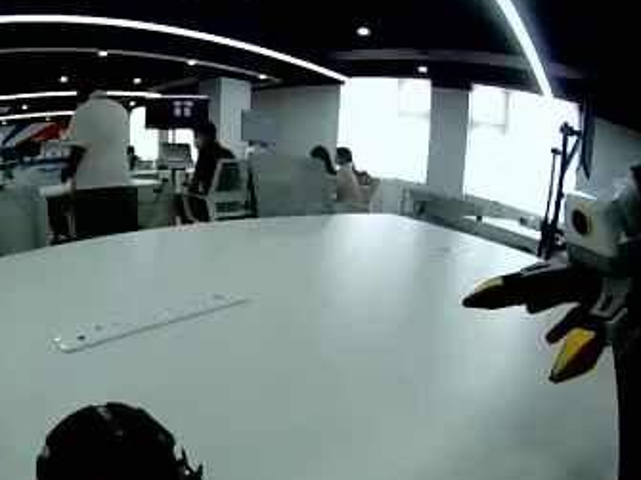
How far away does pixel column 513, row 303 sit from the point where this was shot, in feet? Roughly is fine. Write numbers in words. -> one foot
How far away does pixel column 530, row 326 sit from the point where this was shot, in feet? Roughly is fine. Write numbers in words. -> two feet
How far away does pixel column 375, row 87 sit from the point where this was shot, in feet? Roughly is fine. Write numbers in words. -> twenty-one feet
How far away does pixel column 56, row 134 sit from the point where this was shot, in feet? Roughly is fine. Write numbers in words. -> eighteen feet
